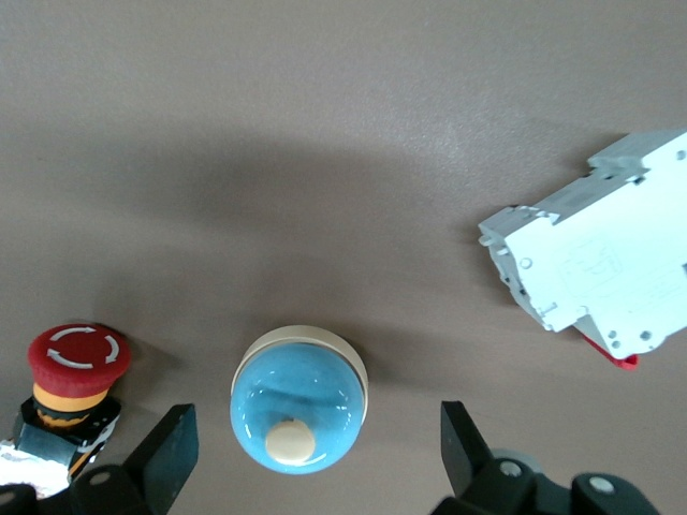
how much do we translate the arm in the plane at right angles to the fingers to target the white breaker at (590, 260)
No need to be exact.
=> 98 mm to the right, 61 mm up
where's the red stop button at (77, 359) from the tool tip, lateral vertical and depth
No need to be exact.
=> 101 mm to the left, 17 mm up, 10 mm forward
